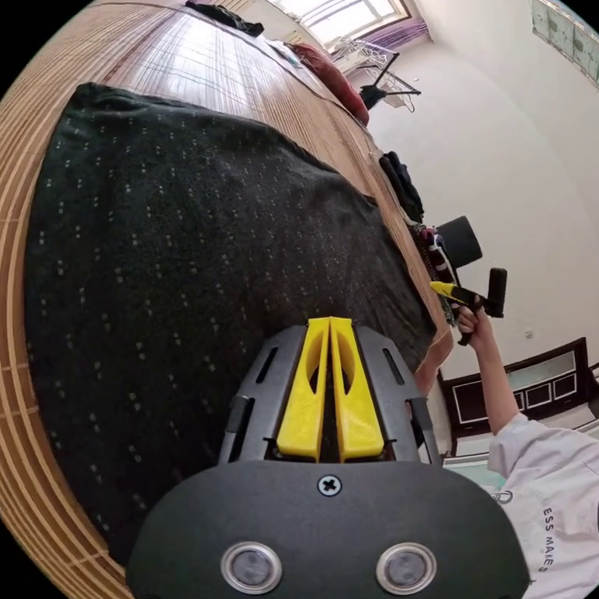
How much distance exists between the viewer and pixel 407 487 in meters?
0.037

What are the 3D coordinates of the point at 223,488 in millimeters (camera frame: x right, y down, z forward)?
(-22, 48, 42)

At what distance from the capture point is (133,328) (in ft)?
0.384

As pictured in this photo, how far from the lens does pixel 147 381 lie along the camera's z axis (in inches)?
4.45

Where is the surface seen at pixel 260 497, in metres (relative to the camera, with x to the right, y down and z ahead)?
(-0.011, 0.048, 0.040)

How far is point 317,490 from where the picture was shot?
0.041 m

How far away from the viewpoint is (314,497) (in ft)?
0.129

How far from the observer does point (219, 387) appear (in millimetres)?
148

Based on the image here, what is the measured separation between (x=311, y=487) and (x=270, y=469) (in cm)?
1.2

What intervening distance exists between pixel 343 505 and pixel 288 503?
0.044ft

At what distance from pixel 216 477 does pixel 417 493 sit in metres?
0.053

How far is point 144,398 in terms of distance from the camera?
10.7 centimetres

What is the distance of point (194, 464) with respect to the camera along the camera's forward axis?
11.0 cm

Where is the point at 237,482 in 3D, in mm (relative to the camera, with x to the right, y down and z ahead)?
(-18, 47, 43)

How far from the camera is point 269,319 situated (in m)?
0.200
